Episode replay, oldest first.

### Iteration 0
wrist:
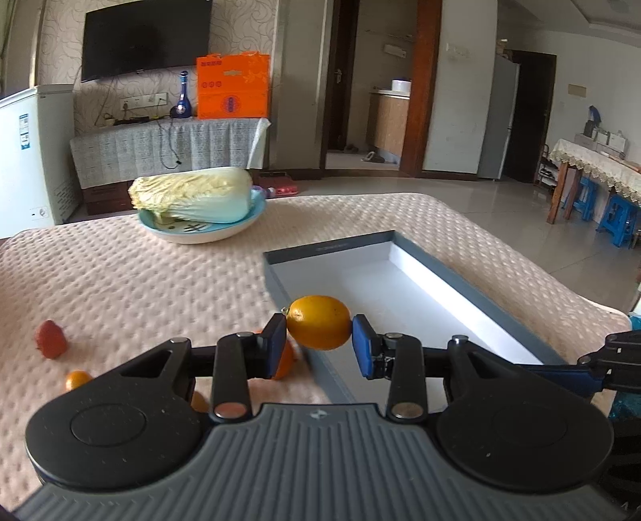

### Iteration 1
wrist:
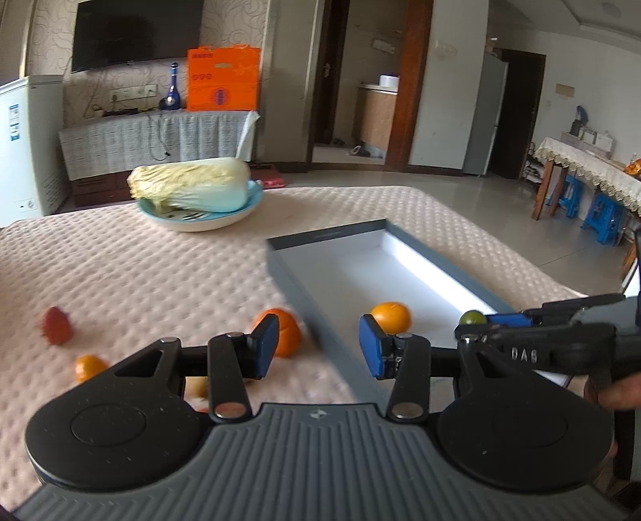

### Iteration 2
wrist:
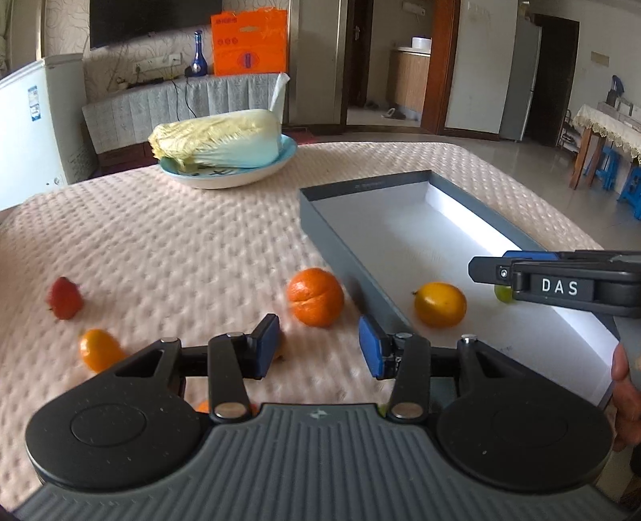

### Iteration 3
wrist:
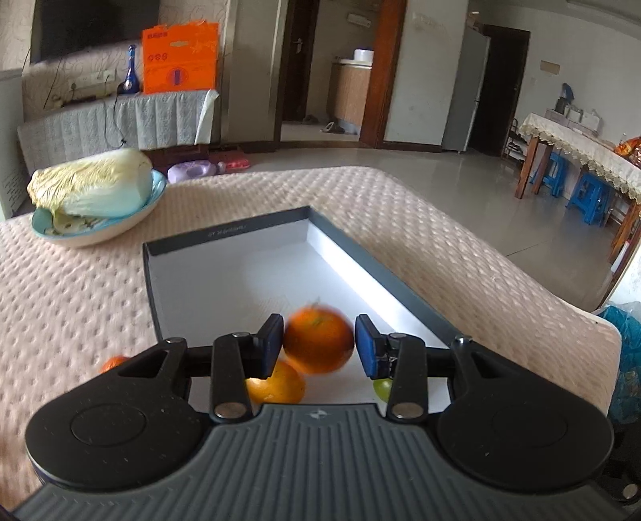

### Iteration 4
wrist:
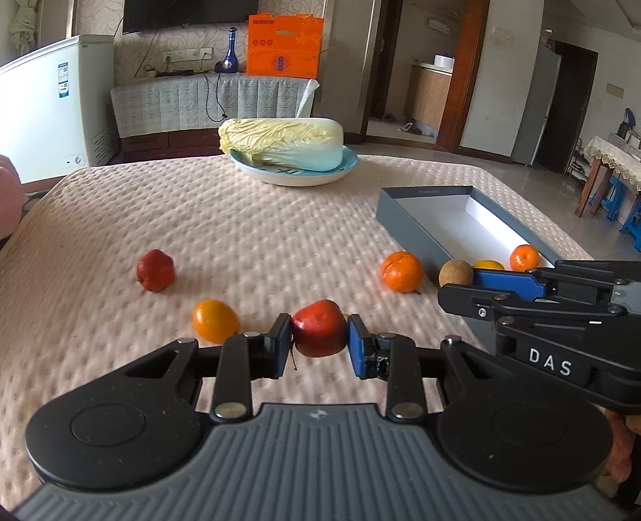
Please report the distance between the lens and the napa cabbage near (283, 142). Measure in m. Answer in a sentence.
The depth is 0.42 meters.
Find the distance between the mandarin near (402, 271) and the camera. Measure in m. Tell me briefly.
About 0.26 meters from the camera.
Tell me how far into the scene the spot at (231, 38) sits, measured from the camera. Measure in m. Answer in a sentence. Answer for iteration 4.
It's about 1.47 meters away.
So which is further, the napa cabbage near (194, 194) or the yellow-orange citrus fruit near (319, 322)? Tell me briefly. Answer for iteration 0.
the napa cabbage
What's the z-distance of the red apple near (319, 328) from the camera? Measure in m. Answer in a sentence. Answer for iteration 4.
I'd say 0.14 meters.
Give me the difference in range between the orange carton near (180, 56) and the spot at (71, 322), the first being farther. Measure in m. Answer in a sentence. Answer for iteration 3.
It's 0.99 meters farther away.
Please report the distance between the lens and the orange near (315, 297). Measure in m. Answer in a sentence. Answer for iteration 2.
It's about 0.19 meters away.
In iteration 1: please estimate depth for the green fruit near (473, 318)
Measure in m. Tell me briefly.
0.24 meters, roughly.
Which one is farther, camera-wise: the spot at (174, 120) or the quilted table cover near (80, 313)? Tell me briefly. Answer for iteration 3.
Probably the spot at (174, 120).
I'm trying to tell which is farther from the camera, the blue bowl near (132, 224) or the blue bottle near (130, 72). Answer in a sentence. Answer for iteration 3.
It would be the blue bottle.
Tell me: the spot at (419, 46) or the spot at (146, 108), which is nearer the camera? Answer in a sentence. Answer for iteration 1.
That's the spot at (146, 108).
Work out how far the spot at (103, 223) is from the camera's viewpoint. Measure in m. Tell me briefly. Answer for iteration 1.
Close to 0.39 meters.
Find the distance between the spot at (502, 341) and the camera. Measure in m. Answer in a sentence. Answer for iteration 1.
It's roughly 0.17 meters from the lens.
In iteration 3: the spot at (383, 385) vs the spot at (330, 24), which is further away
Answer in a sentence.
It's the spot at (330, 24).
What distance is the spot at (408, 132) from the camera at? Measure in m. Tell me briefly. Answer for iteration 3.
Around 2.65 meters.
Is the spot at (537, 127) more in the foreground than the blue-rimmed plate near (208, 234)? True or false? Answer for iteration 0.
false
